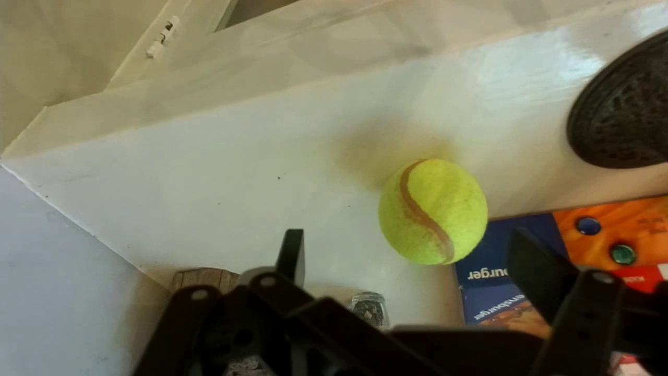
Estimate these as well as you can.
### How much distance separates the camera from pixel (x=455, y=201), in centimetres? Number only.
19.8

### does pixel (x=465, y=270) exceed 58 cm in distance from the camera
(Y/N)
N

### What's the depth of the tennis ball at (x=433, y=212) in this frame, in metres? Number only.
0.199

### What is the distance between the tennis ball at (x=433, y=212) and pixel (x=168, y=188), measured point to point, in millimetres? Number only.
178

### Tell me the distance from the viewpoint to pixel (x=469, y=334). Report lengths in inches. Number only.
3.7

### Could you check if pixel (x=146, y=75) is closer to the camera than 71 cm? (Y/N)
Y

